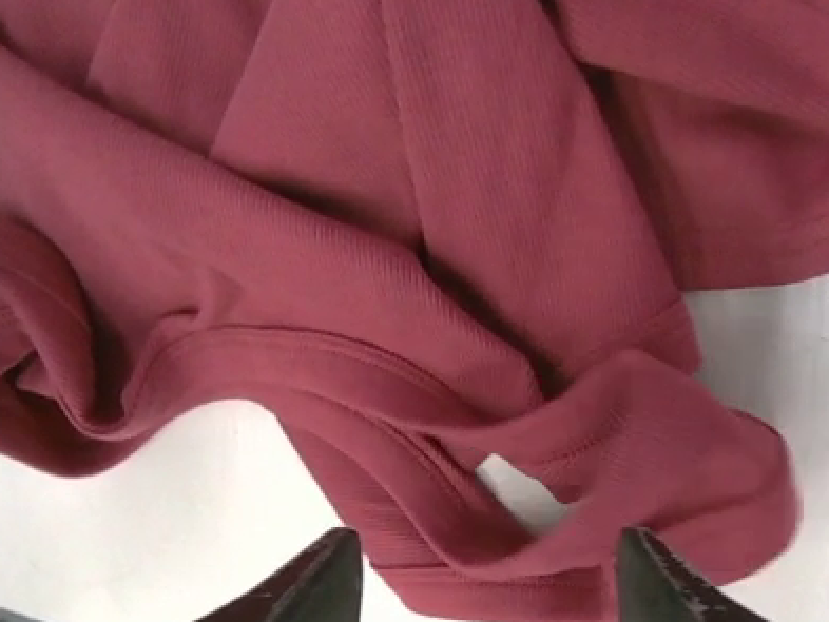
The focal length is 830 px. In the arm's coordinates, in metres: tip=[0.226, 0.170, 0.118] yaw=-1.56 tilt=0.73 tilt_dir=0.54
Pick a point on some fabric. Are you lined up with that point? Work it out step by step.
Fabric: at (389, 176)
Going straight down, the gripper lands at: (613, 431)
Gap right in the image: about -0.063 m
Gap up in the image: about 0.066 m
Image right, in the arm's axes = (cos(yaw), sin(yaw)) = (cos(-1.56), sin(-1.56)) = (0.011, -1.000)
Image up, in the arm's axes = (-sin(yaw), cos(yaw)) = (1.000, 0.011)
Move = gap right * image right + gap up * image up = -0.063 * (0.011, -1.000) + 0.066 * (1.000, 0.011) = (0.065, 0.064) m
Goal = tip + move = (0.226, 0.170) + (0.065, 0.064) = (0.291, 0.234) m
Distance to move = sqrt(0.065^2 + 0.064^2) = 0.091 m
Lined up (within 0.02 m)? 0.091 >= 0.02, so no
